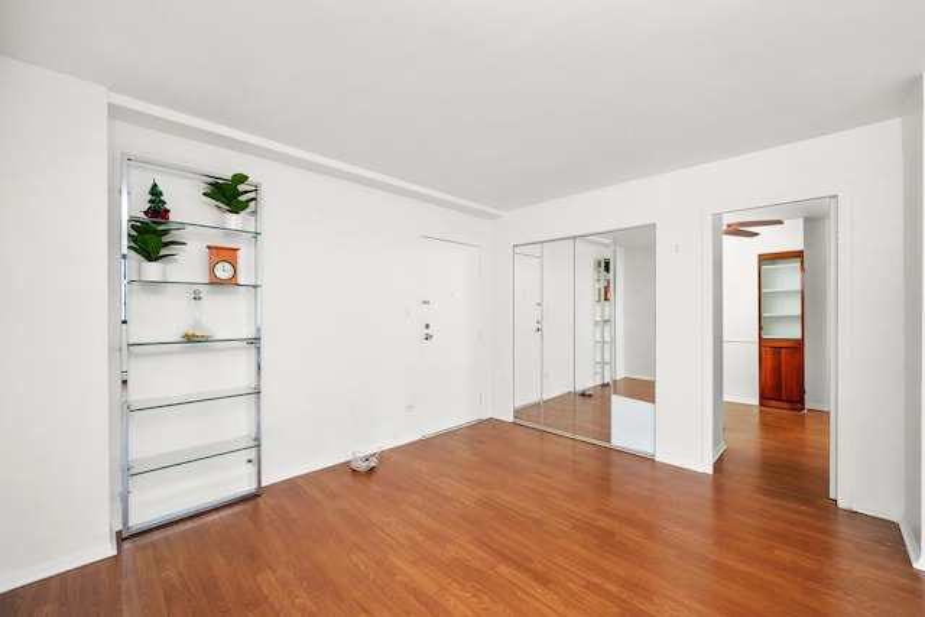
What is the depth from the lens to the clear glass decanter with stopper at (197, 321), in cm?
279.9
